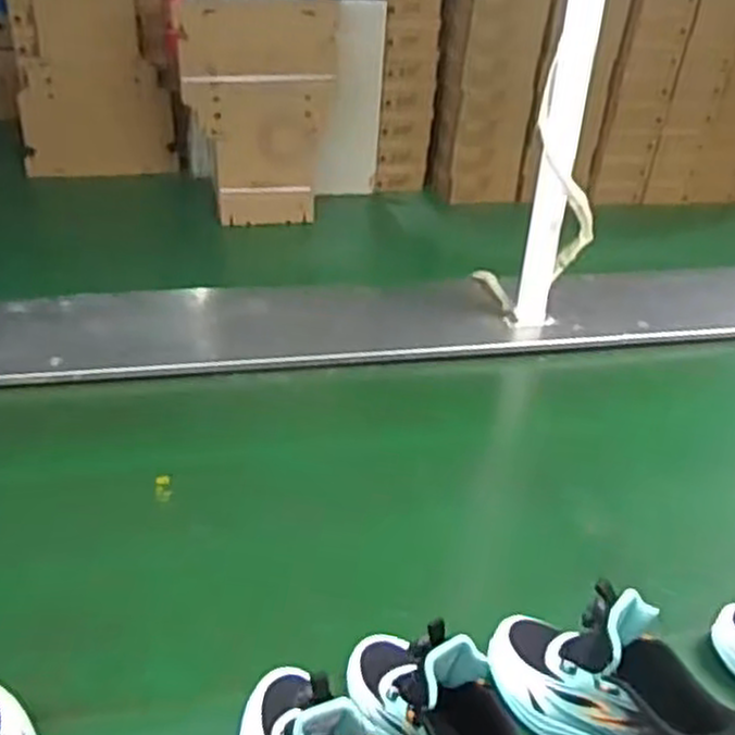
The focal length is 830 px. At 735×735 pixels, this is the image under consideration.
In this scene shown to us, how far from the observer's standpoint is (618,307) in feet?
4.99

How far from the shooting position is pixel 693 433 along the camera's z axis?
3.951 feet

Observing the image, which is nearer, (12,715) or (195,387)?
(12,715)

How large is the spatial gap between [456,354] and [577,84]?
0.39 metres

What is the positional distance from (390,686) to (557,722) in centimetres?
14.2

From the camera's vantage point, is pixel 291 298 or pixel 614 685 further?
pixel 291 298

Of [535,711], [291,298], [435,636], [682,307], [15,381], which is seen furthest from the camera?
[682,307]

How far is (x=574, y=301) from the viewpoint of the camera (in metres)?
1.50

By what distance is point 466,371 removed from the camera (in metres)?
1.23

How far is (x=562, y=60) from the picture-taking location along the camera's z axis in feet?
3.57

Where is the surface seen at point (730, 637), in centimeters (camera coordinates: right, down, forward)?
(33.2, 24.8, 74.1)

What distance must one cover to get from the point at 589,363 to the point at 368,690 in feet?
2.42

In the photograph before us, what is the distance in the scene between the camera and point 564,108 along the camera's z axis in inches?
43.88

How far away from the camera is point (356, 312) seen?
4.479ft

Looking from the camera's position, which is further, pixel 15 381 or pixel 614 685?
pixel 15 381

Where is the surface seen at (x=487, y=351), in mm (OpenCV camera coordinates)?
(182, -22, 1260)

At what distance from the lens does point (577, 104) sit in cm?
111.5

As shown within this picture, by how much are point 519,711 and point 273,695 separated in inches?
8.08

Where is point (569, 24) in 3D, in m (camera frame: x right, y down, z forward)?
(0.250, -0.422, 1.077)

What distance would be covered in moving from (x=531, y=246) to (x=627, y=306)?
39.4 cm

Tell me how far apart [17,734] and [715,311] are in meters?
1.37

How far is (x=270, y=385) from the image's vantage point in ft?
3.67

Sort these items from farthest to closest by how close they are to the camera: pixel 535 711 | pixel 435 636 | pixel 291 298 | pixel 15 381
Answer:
1. pixel 291 298
2. pixel 15 381
3. pixel 535 711
4. pixel 435 636
